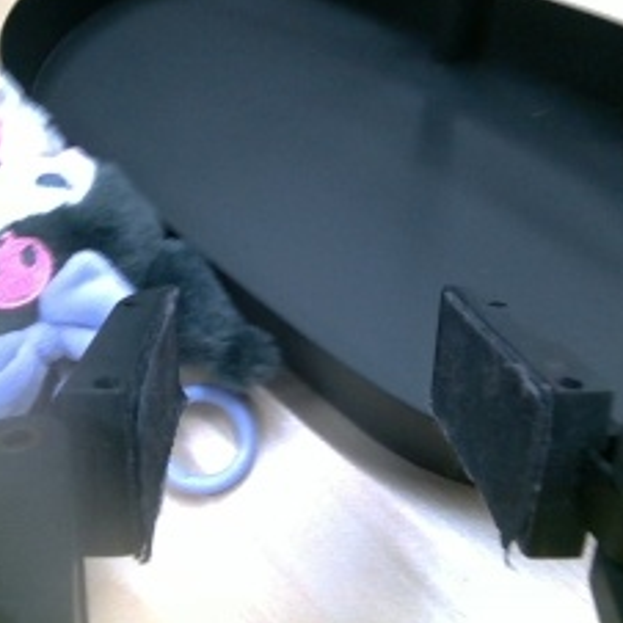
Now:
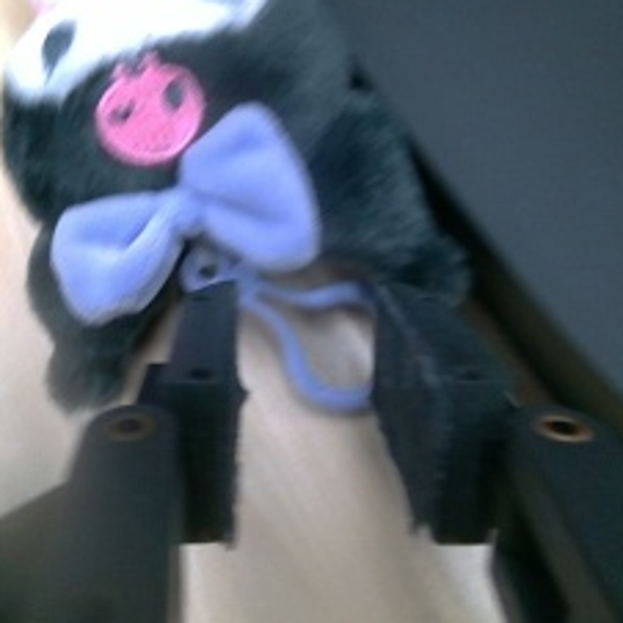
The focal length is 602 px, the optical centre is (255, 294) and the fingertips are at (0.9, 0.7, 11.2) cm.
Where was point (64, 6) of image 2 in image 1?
out of view
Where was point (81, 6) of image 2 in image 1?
out of view
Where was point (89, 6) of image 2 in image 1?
out of view
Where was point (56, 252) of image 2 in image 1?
out of view
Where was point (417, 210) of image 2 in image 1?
[227, 310]
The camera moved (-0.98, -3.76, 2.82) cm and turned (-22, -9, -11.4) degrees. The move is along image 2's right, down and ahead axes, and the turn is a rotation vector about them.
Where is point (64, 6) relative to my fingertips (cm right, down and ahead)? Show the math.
Same point in image 1: out of view, so can't triangulate
Depth by eye ≈ 12.3 cm
Right of the camera = (x - centre x) * depth / focal length = (64 - 255) * 12.3 / 602 = -3.9 cm
Down from the camera = (y - centre y) * depth / focal length = (6 - 294) * 12.3 / 602 = -5.9 cm
From the fingertips = (right, down, depth) - fingertips = (-3.9, -5.9, 12.3) - (0.9, 0.7, 11.2) = (-4.8, -6.6, 1.1) cm
If I closed now, would that point be between the fingertips? no
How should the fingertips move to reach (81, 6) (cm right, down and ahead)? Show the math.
Same point in image 1: out of view, so can't triangulate
Depth by eye ≈ 12.0 cm
Right of the camera = (x - centre x) * depth / focal length = (81 - 255) * 12.0 / 602 = -3.5 cm
Down from the camera = (y - centre y) * depth / focal length = (6 - 294) * 12.0 / 602 = -5.7 cm
From the fingertips = (right, down, depth) - fingertips = (-3.5, -5.7, 12.0) - (0.9, 0.7, 11.2) = (-4.4, -6.4, 0.8) cm
If I closed now, would that point be between the fingertips? no
